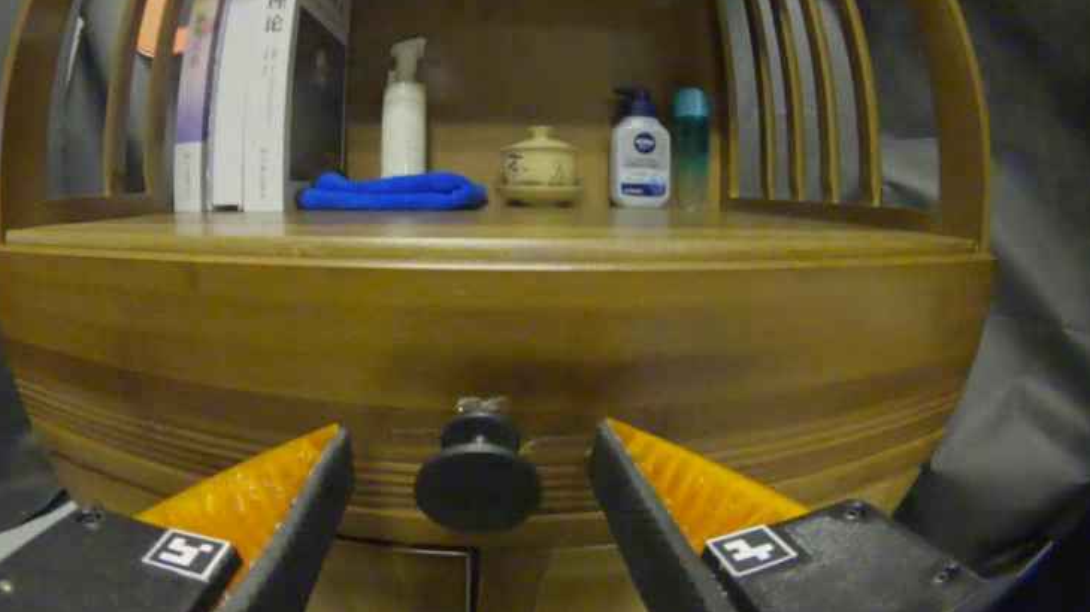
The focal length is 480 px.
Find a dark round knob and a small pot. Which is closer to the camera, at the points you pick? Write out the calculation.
Dark round knob: pixel (481, 491), depth ≈ 10.5 cm
Small pot: pixel (541, 158), depth ≈ 41.7 cm
Comparison: 10.5 < 41.7
Closer: dark round knob
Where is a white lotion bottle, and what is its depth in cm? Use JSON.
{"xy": [400, 121], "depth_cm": 44.8}
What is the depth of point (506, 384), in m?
0.147
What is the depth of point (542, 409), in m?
0.148
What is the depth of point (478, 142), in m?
0.500
